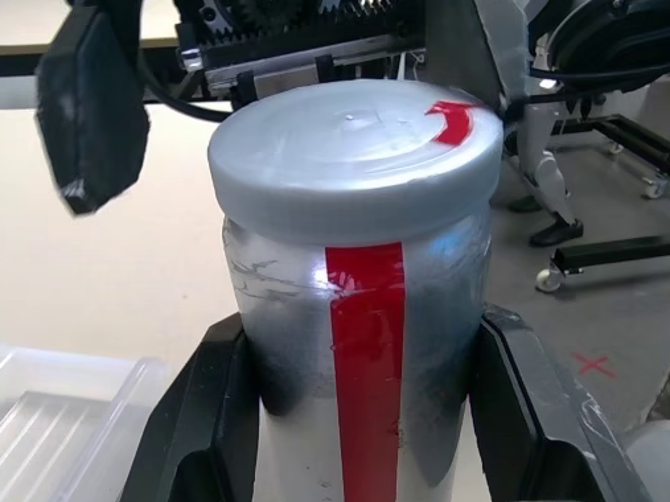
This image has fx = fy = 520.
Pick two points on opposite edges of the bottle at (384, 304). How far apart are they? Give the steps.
Physical size ≈ 4.6 cm
Endpoints: (236, 295), (481, 311)
Size in the image = √((481 - 236)² + (311 - 295)²) = 246 px
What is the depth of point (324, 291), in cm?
8.3
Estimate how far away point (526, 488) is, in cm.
8.4
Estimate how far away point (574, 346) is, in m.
1.211
